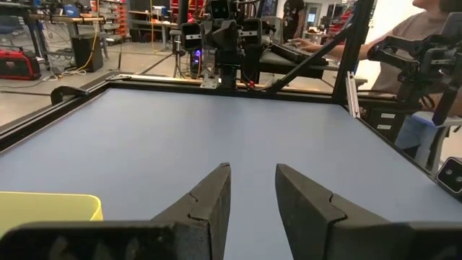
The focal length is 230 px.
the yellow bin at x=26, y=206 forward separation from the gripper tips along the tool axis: 10 centimetres
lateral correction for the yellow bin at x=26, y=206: Left
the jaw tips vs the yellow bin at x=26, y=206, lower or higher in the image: Higher
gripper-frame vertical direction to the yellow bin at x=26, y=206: Down
